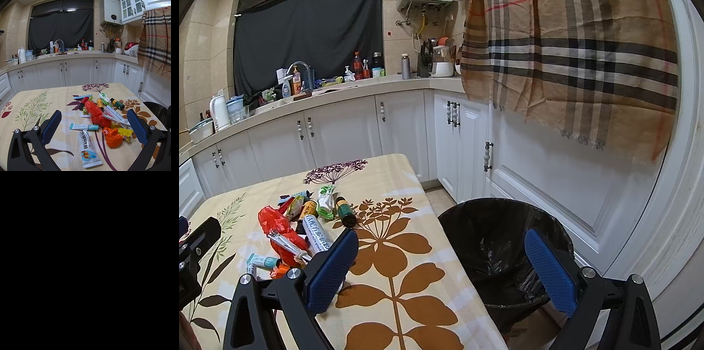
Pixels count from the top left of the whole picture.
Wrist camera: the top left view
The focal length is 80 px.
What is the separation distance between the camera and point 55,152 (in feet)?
0.472

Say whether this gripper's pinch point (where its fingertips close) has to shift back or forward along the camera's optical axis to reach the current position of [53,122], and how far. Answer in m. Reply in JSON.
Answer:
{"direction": "back", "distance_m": 0.045}

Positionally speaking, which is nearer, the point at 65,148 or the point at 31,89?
the point at 65,148

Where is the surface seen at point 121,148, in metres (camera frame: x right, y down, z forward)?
(0.088, 0.163, 0.145)

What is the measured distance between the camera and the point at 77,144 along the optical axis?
17.2 cm

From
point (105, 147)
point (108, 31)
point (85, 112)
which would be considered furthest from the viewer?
point (108, 31)

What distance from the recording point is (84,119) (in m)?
0.257

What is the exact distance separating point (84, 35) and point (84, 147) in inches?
70.27

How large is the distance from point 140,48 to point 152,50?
11.7 cm

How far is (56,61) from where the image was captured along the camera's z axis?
3.426 feet

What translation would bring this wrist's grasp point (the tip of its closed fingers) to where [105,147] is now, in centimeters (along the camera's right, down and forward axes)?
(3.3, 12.0, 2.8)

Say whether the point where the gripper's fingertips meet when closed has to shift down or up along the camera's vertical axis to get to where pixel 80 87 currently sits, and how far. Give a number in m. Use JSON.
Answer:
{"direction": "up", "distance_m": 0.028}

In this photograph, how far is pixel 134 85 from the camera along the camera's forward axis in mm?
786

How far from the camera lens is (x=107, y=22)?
3.681ft

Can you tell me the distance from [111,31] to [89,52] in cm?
68.0

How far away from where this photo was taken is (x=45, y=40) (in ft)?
4.534

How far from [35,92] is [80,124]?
1.256 ft

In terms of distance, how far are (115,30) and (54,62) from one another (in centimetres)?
143.5

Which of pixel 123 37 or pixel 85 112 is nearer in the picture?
pixel 85 112

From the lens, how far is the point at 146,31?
423 mm

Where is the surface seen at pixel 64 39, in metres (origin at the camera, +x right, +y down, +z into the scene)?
(-0.464, -0.955, 1.450)

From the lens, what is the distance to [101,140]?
7.03 inches

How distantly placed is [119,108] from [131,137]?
0.422ft

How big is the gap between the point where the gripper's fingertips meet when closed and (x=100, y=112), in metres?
0.112

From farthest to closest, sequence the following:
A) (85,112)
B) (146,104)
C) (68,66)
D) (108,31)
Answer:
(108,31), (68,66), (146,104), (85,112)

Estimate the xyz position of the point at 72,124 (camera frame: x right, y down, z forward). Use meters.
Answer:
(-0.045, 0.124, 0.238)

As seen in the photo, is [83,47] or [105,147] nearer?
[105,147]
